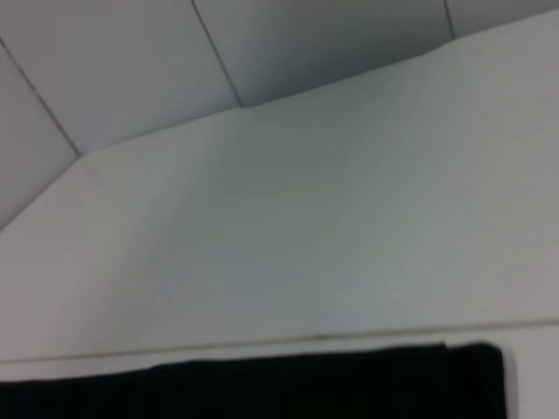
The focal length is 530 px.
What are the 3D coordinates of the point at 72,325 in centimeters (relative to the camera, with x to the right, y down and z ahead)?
(-23.1, 12.4, 58.0)

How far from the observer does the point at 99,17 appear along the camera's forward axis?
36.83 inches

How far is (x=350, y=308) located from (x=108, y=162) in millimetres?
732

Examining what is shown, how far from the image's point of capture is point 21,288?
715mm

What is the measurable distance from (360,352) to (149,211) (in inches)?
18.00

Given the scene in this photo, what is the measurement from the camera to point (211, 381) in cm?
41.6

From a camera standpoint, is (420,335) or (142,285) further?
(142,285)

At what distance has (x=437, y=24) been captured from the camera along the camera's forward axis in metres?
0.83

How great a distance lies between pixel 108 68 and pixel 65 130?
0.636 ft

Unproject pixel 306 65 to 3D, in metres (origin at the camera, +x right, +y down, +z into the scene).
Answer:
(0.037, -0.250, 0.912)

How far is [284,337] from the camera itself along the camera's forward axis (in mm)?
428

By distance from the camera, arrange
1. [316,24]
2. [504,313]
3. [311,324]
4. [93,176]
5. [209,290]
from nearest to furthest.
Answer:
1. [504,313]
2. [311,324]
3. [209,290]
4. [316,24]
5. [93,176]

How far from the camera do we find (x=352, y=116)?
0.74 m

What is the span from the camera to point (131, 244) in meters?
0.68

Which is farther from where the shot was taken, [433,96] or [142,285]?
[433,96]

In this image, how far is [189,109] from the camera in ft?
3.33

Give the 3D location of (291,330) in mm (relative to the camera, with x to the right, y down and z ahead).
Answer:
(5, 97, 431)

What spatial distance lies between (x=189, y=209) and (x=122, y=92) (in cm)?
43.1

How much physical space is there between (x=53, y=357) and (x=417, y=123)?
48.3 cm

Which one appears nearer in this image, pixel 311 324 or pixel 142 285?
pixel 311 324

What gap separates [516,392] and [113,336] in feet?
1.23

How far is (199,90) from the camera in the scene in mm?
984

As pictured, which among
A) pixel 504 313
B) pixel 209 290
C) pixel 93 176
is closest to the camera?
pixel 504 313
